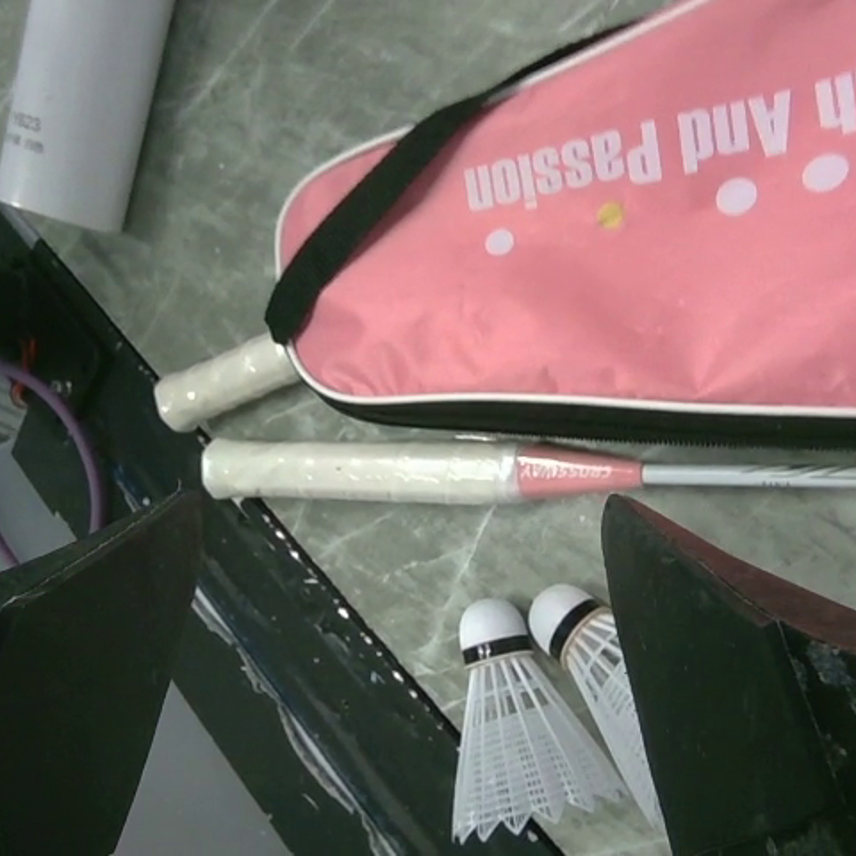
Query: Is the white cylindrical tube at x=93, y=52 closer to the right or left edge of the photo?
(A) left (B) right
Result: (A)
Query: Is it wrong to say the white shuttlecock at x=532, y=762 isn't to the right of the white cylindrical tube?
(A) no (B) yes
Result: (B)
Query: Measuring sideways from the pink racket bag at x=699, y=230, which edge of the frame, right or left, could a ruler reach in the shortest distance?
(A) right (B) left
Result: (A)
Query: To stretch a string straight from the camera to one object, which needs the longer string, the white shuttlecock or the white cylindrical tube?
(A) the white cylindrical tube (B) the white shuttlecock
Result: (A)
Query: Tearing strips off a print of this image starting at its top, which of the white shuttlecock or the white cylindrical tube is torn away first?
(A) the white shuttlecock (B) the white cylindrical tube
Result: (B)
